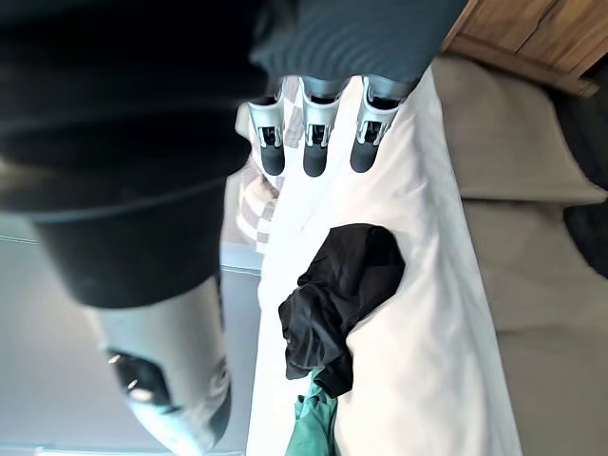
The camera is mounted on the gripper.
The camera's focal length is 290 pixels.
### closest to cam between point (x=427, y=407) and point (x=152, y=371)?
point (x=152, y=371)

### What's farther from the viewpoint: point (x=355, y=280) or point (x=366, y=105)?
point (x=355, y=280)

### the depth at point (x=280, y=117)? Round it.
approx. 0.14 metres

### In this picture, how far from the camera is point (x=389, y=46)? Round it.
approx. 0.07 metres

